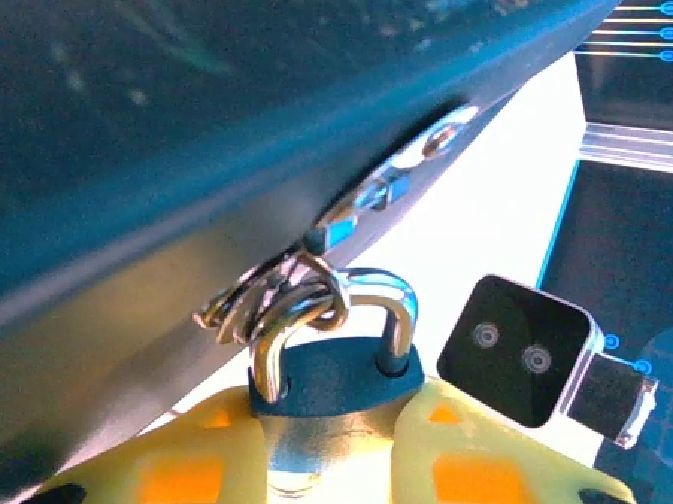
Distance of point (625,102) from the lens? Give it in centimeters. 69.9 centimeters
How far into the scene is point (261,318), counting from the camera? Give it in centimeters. 7.5 centimeters
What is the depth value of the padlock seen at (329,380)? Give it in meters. 0.080 meters
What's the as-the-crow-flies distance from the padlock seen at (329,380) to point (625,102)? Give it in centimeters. 74.0 centimeters
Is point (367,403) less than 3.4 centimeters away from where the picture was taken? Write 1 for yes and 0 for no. 0
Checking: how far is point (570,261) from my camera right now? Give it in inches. 30.0 inches
